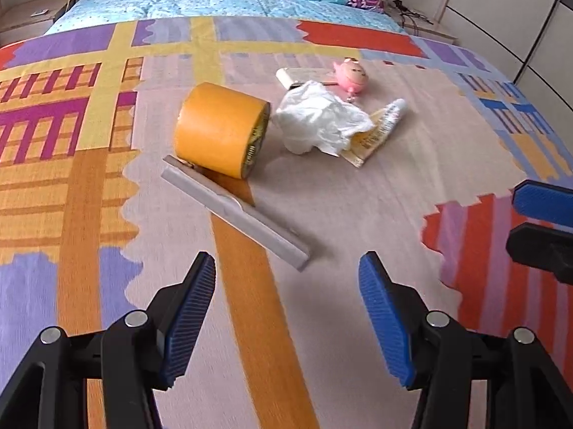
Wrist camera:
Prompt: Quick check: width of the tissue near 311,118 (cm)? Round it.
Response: ~5 centimeters.

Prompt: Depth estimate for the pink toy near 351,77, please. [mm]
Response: ~251 millimeters.

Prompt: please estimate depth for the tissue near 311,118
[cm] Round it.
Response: ~19 centimeters.

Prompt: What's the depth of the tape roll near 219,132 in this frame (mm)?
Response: ~152 millimeters.

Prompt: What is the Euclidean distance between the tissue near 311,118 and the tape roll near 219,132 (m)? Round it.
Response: ~0.06 meters.

